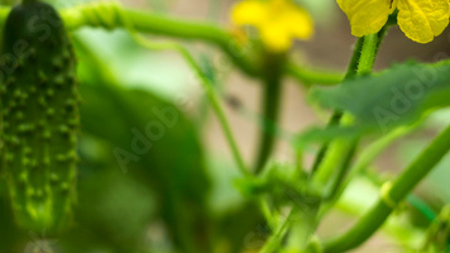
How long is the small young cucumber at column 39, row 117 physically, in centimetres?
8.9 cm

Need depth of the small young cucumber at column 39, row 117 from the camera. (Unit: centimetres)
40.2 cm

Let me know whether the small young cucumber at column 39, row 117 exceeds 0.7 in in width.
yes

